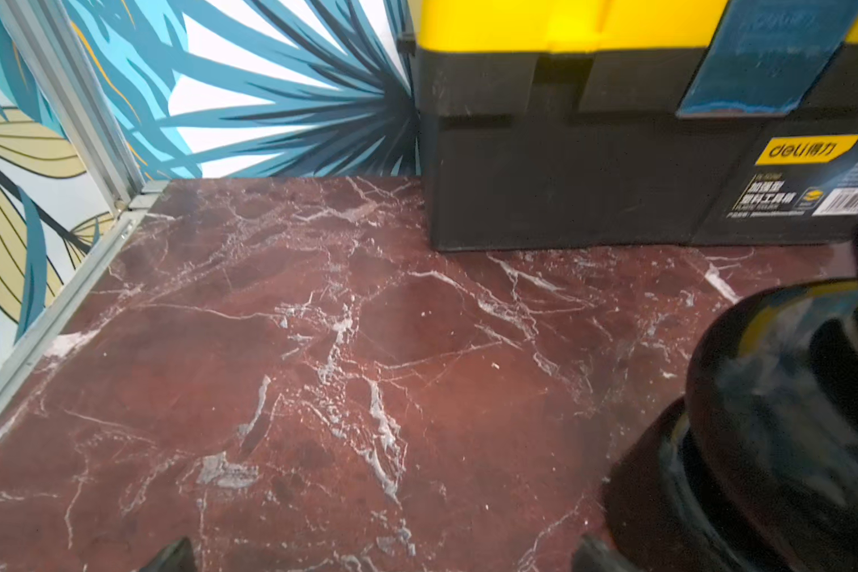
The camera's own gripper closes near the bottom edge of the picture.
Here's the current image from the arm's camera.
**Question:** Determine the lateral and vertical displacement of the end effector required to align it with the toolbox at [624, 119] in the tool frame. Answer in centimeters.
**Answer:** 14.0 centimeters right; 9.3 centimeters up

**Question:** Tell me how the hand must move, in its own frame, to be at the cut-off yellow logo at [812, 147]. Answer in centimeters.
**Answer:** 27.1 centimeters right; 7.8 centimeters up; 20.1 centimeters forward

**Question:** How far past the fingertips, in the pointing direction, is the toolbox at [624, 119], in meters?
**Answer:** 0.187 meters

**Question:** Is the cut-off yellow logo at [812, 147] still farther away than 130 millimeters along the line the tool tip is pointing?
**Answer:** yes

